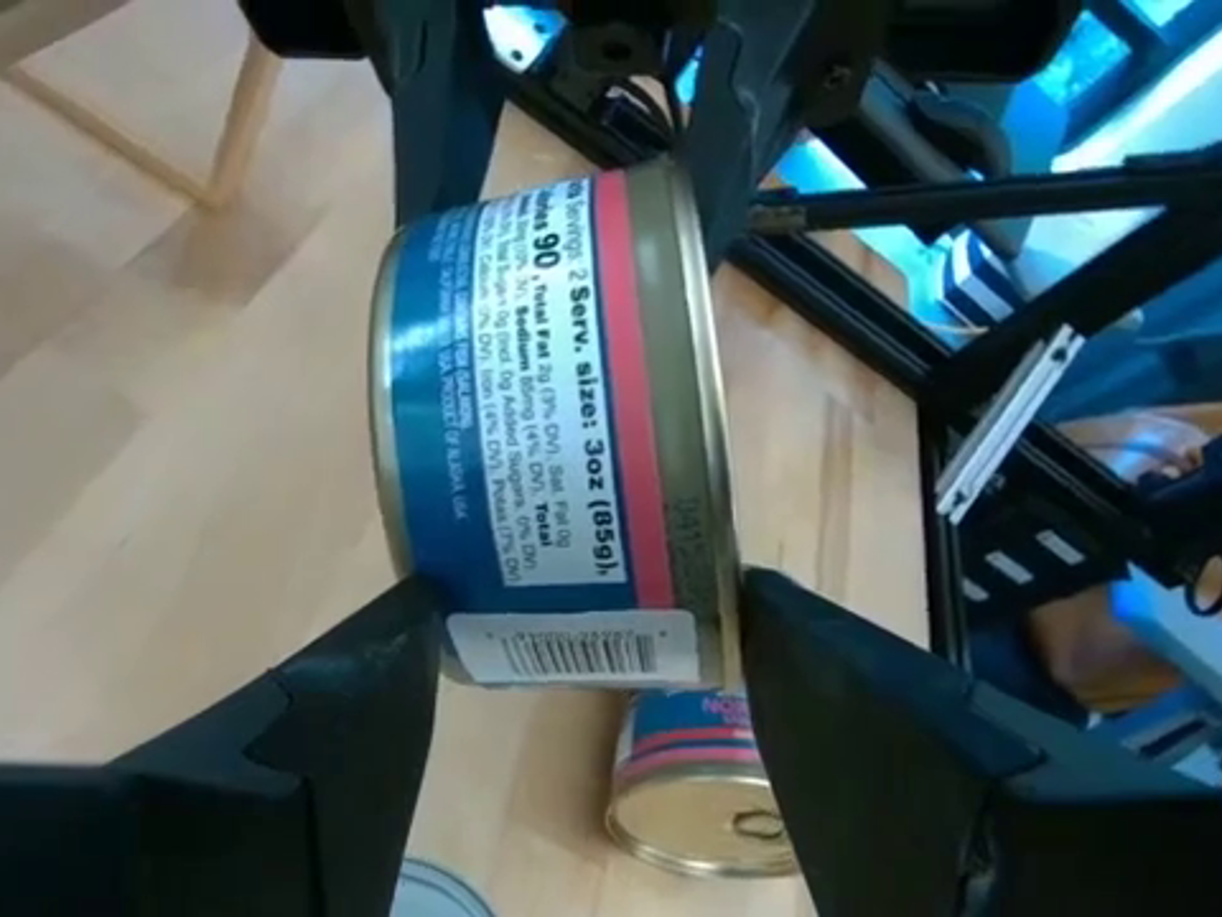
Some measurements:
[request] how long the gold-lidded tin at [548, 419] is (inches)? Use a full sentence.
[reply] The object referred to as the gold-lidded tin at [548, 419] is roughly 2.7 inches long.
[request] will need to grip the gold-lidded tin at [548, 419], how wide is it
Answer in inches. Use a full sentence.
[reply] The estimated width of the gold-lidded tin at [548, 419] is 1.8 inches.
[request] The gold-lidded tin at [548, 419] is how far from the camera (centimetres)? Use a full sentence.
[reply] From the viewpoint of this photo, the gold-lidded tin at [548, 419] is 10.2 centimetres away.
